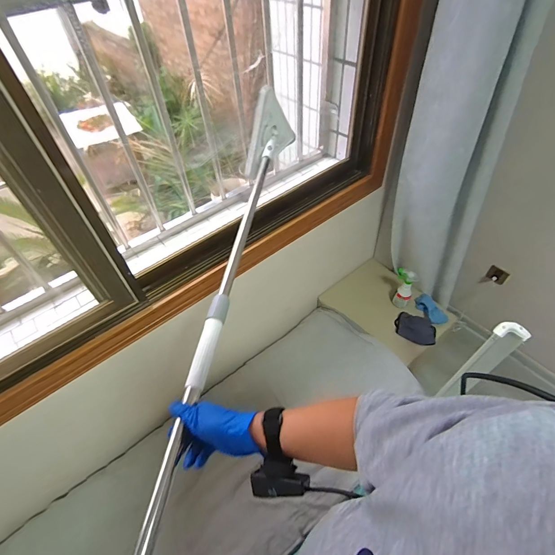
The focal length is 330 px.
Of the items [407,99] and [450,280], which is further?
[450,280]

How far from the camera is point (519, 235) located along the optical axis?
4.516ft

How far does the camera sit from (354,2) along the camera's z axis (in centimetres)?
100.0

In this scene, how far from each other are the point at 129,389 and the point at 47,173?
971 millimetres

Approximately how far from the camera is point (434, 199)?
123.2cm

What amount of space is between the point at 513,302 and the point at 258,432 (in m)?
1.630

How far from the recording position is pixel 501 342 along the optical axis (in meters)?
0.833

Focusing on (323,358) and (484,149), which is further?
(323,358)

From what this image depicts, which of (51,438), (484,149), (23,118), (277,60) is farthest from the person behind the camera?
(51,438)

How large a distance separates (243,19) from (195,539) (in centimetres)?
272.5

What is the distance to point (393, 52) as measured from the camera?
0.973 metres

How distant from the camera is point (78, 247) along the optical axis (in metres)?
0.719

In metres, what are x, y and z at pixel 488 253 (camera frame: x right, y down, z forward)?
(0.973, -0.109, 1.535)

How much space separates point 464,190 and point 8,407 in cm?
149.0

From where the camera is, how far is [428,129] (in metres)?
1.065

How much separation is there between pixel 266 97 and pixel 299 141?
43.6 centimetres

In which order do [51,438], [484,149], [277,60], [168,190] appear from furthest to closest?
[168,190], [51,438], [277,60], [484,149]

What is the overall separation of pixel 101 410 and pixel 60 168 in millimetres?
1034

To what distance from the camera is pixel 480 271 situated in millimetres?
1615

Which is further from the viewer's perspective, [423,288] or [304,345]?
[423,288]

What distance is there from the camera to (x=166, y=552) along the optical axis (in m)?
0.922

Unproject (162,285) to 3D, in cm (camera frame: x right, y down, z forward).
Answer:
(-33.1, 2.4, 95.8)

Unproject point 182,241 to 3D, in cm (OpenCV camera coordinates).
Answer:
(-32.5, -12.3, 113.3)
